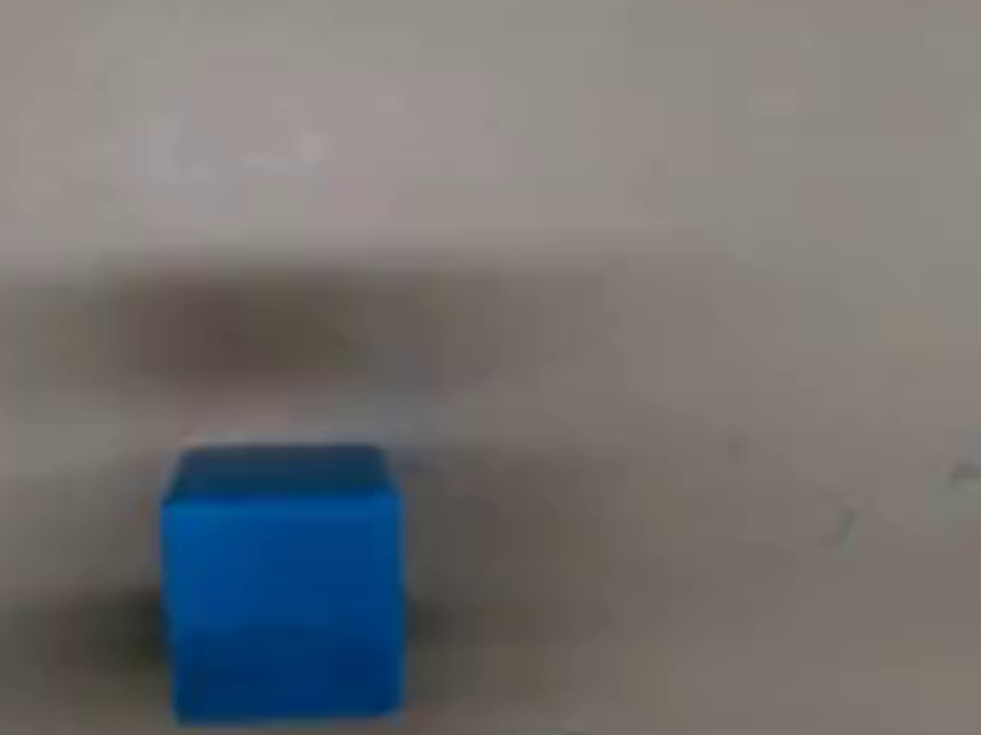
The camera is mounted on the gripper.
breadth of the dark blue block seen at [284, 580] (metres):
0.049
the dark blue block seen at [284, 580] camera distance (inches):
8.2
